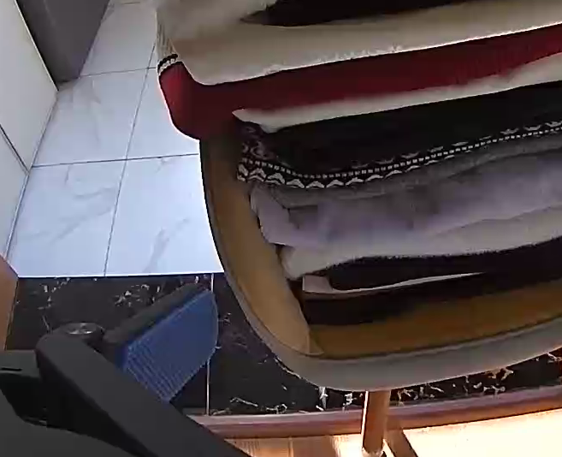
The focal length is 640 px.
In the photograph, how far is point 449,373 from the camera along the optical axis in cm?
63.0

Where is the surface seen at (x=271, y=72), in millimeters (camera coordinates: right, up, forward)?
(-9, 125, 509)

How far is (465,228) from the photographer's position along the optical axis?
0.571m

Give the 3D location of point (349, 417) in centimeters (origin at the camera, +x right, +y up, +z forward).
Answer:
(10.4, -31.8, 104.5)

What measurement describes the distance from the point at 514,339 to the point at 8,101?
47.08 inches

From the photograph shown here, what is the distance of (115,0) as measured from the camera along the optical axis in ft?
5.818

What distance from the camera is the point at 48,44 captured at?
1483 mm

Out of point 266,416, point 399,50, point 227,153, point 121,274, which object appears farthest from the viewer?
point 121,274

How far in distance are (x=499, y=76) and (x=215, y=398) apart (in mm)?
822

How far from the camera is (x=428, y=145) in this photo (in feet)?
1.785

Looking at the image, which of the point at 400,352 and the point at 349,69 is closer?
the point at 349,69

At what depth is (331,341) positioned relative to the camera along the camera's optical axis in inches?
23.69

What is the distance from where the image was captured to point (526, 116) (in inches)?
21.00

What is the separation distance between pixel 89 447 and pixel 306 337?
51.7 cm

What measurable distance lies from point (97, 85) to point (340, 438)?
1060 millimetres

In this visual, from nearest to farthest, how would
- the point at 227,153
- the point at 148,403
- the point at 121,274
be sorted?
the point at 148,403
the point at 227,153
the point at 121,274

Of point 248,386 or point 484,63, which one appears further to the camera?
point 248,386

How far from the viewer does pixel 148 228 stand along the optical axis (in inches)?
52.50

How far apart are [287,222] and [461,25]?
225 millimetres

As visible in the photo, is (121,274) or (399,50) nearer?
(399,50)

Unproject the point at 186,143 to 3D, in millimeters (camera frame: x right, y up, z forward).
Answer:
(-216, 187, 1439)

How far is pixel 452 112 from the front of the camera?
536mm

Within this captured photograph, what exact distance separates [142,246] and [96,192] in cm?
18.8
